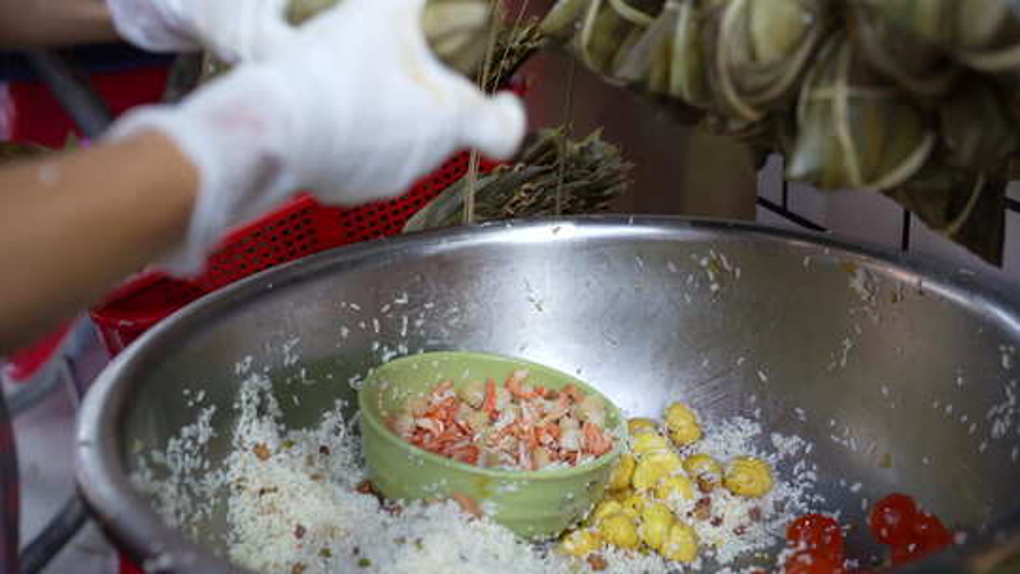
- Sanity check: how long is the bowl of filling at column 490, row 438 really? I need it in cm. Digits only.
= 15.3
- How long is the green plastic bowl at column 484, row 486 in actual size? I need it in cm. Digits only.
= 15.1
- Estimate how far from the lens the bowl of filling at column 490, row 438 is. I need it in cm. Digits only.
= 94.7
